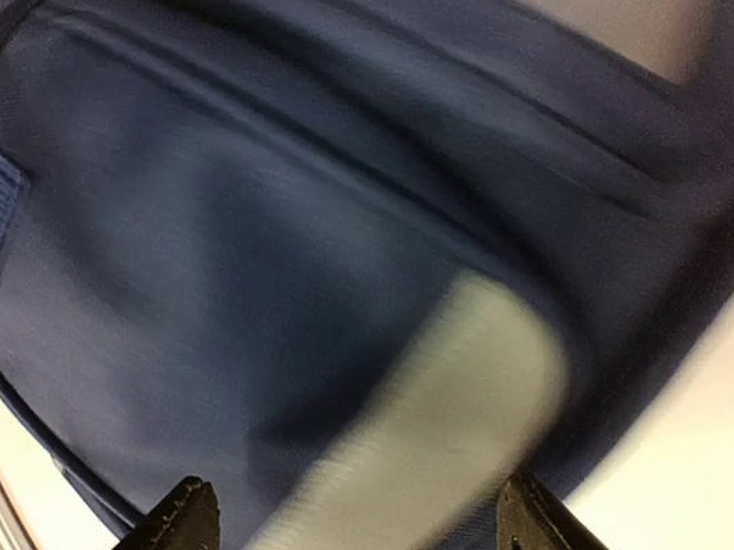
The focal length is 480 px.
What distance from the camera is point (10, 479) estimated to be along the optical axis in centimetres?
31.3

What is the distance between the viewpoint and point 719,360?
0.148 m

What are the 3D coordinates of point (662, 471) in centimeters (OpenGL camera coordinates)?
(11.5, -7.8, -15.3)

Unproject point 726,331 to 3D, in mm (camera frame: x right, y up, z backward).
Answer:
(138, -23, -148)

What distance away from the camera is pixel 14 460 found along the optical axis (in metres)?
0.309

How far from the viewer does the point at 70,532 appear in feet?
0.905

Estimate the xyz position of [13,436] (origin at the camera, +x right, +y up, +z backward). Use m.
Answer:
(-0.295, -0.138, -0.310)

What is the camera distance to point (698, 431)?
0.149m

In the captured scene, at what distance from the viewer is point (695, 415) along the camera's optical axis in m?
0.150

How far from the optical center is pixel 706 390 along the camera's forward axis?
0.490 ft

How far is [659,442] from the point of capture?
0.155 metres

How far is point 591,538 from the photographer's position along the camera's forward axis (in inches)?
2.61
